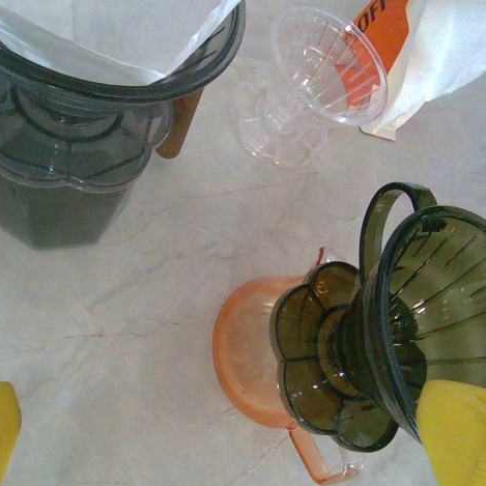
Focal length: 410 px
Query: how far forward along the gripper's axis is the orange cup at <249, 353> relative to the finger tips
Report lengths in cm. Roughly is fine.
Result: 16 centimetres.
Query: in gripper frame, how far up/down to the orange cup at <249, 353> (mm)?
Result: Down: 117 millimetres.
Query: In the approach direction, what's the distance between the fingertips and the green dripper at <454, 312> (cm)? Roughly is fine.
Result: 10 centimetres.
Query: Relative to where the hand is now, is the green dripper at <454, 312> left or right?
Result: Right.
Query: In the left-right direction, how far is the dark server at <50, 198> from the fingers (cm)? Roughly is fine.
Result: Left: 8 centimetres.
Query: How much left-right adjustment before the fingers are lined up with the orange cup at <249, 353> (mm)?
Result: Right: 24 millimetres.
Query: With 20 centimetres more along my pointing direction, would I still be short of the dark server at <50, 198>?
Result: No.
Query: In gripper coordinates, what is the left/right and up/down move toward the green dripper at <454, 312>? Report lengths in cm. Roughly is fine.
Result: Right: 12 centimetres and down: 4 centimetres.
